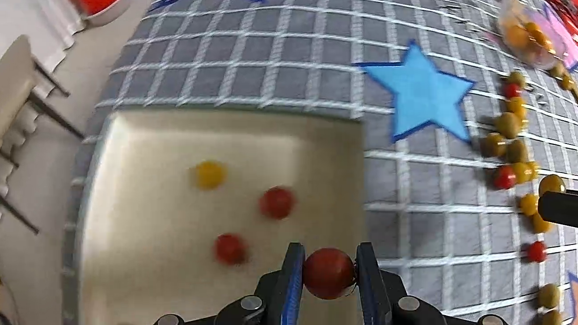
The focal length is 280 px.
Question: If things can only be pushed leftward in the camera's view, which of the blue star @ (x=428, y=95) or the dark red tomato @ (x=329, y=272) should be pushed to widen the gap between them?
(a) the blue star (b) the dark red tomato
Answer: b

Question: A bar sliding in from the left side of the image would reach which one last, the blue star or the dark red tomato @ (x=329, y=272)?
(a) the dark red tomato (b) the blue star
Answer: b

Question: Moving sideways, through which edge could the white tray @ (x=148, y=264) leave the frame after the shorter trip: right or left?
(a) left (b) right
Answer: a

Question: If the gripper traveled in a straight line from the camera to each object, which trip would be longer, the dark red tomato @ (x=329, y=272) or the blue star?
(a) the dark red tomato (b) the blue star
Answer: b

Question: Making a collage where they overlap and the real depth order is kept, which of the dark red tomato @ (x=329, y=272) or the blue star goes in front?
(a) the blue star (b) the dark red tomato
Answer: b

